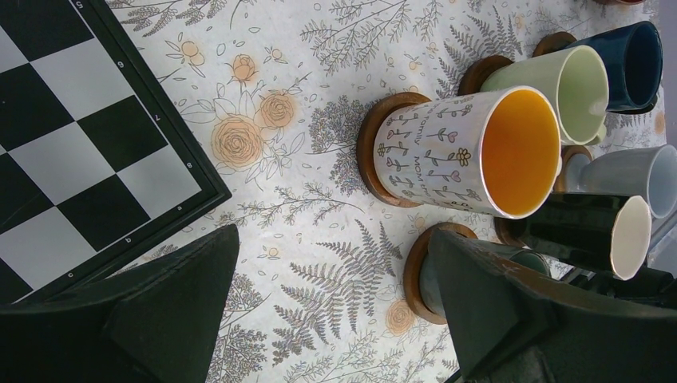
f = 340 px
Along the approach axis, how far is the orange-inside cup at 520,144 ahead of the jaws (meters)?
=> 0.115 m
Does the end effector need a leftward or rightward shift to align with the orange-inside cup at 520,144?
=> right
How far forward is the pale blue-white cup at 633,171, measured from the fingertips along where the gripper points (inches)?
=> 7.4 in
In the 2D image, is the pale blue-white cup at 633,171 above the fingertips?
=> yep
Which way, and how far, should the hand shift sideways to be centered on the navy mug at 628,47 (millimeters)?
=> right 319 mm
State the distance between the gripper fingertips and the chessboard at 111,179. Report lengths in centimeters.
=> 15.2 cm
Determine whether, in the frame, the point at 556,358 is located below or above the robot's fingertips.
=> below
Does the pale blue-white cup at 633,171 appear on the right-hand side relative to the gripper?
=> yep
